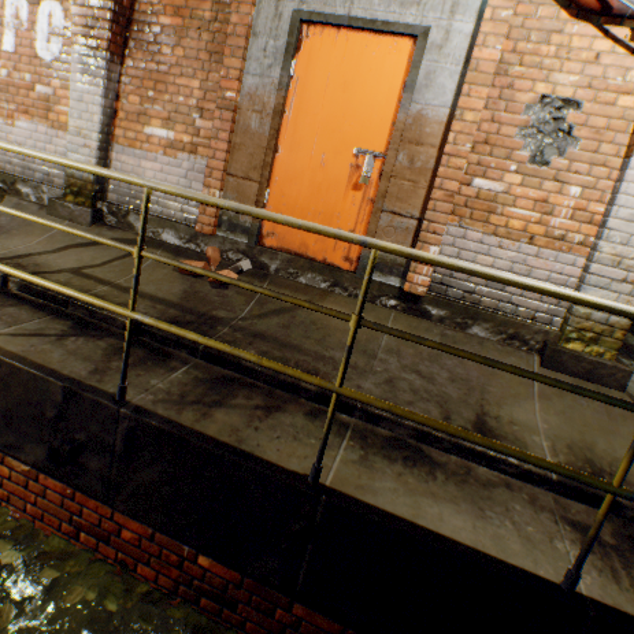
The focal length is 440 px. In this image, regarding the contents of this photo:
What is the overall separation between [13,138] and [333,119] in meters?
4.07

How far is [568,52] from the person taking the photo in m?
3.42

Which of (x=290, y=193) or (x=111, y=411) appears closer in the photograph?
(x=111, y=411)

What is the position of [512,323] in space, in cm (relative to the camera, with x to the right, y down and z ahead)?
(173, 4, 398)

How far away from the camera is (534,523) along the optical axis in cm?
254

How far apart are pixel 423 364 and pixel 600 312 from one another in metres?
1.49

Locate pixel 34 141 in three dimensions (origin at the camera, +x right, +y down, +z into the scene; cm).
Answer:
(-342, -213, 500)

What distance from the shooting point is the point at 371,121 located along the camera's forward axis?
388cm

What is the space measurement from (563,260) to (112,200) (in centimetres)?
470

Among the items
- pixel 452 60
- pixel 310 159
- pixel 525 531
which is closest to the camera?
pixel 525 531

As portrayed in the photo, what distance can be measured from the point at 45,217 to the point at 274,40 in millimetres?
3216

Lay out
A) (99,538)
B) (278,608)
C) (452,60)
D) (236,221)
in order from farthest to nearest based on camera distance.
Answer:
(236,221) → (452,60) → (99,538) → (278,608)

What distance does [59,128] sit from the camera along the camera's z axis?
486cm

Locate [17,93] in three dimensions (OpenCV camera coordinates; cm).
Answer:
(-361, -269, 491)

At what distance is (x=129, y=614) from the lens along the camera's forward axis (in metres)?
3.07

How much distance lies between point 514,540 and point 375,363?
158 cm

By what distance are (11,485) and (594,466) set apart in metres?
3.99

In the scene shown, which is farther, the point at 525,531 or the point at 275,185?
the point at 275,185

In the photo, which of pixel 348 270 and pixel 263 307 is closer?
pixel 263 307

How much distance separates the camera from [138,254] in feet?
7.70

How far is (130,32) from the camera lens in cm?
434

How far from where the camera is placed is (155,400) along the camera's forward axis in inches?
107

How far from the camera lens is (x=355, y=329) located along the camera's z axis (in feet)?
6.98
